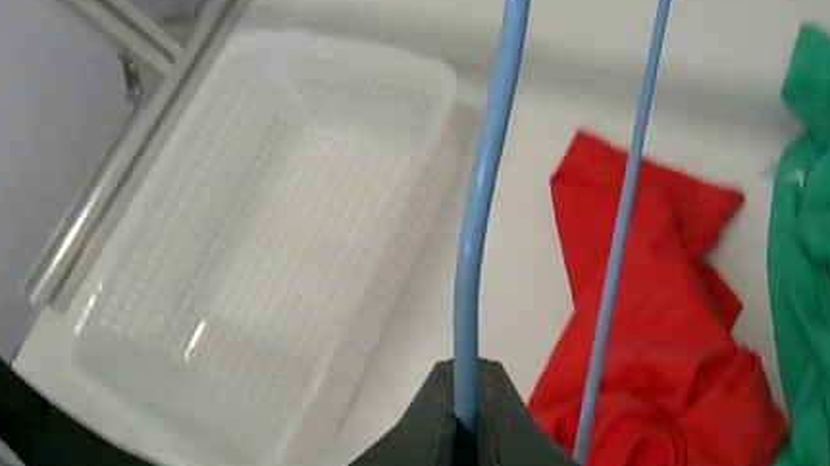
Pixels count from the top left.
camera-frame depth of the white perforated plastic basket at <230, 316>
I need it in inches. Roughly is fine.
roughly 28 in
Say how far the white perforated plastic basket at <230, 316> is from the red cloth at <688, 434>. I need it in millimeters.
roughly 438 mm
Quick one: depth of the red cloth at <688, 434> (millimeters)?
roughly 457 mm
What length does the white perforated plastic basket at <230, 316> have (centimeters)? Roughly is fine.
roughly 35 cm
